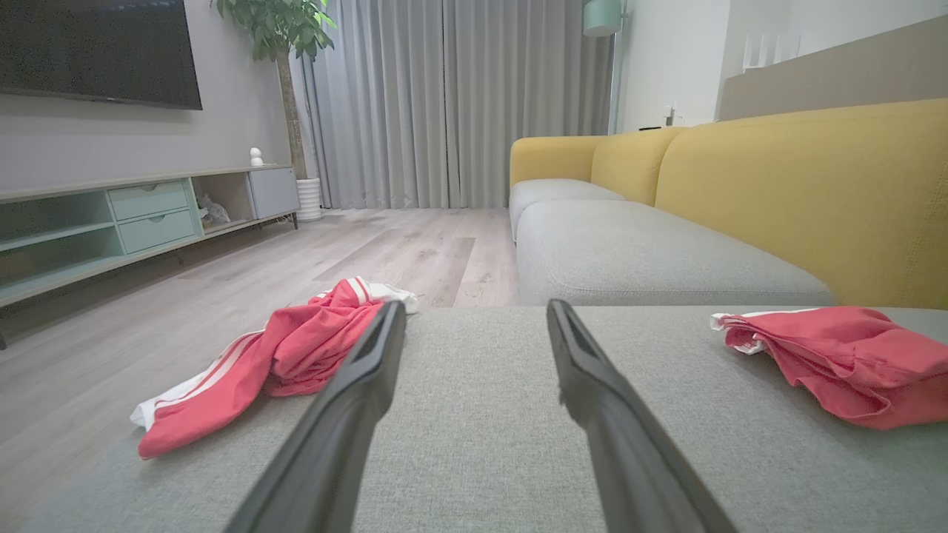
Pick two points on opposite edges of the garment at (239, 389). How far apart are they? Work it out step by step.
Actual size ≈ 27.5 cm
Edges: (142, 457), (390, 286)
Size in the image = √((390 − 142)² + (457 − 286)²) = 301 px
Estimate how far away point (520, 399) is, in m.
0.303
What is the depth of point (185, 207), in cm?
183.1
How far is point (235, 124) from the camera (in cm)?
261.3
